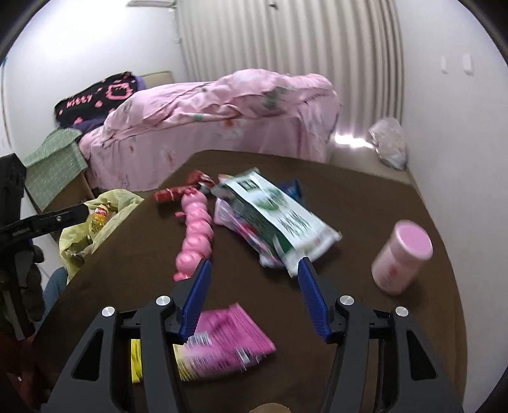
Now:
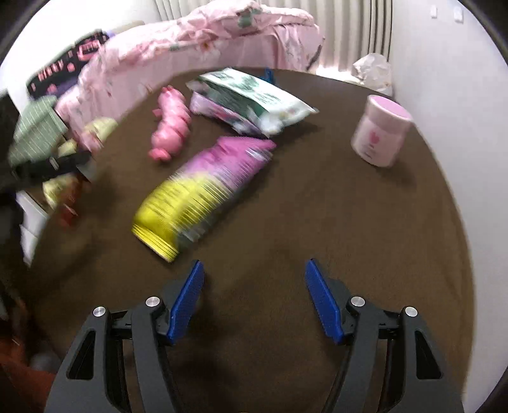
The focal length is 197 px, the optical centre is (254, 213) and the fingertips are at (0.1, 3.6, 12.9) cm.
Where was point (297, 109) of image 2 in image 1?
[322, 237]
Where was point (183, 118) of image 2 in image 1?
[206, 235]
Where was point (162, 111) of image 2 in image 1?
[185, 219]
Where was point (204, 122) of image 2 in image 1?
[228, 237]
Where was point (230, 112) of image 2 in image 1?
[255, 238]
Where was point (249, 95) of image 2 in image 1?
[276, 222]
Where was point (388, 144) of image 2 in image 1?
[404, 276]
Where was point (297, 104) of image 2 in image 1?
[322, 231]
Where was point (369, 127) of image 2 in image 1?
[390, 261]
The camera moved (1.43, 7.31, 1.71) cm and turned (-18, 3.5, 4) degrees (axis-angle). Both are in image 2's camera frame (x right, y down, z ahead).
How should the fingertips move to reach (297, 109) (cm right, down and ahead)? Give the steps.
In image 1: (322, 237)
Lens distortion: too large to triangulate
Depth ≈ 19.4 cm
Right of the camera ≈ 4.7 cm
Down from the camera ≈ -11.7 cm
Offset = (right, down, depth) - fingertips = (4.7, -11.7, 19.4) - (0.1, 3.6, 12.9) = (4.6, -15.3, 6.5) cm
Would closing now pinch that exact spot? no
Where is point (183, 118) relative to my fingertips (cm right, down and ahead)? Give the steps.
In image 1: (206, 235)
Lens distortion: too large to triangulate
Depth ≈ 20.3 cm
Right of the camera ≈ -8.5 cm
Down from the camera ≈ -11.2 cm
Offset = (right, down, depth) - fingertips = (-8.5, -11.2, 20.3) - (0.1, 3.6, 12.9) = (-8.6, -14.8, 7.4) cm
Would closing now pinch that exact spot? no
